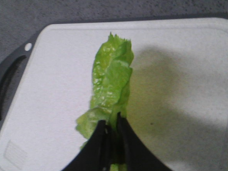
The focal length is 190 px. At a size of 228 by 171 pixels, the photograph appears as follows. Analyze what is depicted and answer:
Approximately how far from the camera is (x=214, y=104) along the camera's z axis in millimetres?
152

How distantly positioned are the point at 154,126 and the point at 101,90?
6.2 cm

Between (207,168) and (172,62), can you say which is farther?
(172,62)

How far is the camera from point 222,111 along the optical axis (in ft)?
0.485

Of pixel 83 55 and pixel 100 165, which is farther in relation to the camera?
pixel 83 55

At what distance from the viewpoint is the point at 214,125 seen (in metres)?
0.148

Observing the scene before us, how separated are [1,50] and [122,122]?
1.221 feet

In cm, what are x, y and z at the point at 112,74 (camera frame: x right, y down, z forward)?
(-0.1, -0.8, 13.0)

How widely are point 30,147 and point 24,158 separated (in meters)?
0.016

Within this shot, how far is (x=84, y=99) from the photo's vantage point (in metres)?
0.224

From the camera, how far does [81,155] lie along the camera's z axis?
7.7 cm

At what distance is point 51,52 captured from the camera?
28.6cm

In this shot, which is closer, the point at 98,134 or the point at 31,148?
the point at 98,134

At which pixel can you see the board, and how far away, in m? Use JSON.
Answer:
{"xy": [181, 90], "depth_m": 0.167}

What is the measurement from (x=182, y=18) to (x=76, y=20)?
6.31 inches

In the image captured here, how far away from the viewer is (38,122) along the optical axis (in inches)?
9.96

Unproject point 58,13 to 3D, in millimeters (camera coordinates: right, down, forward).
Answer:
(-95, -122, 321)

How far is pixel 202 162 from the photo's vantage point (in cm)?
14.5
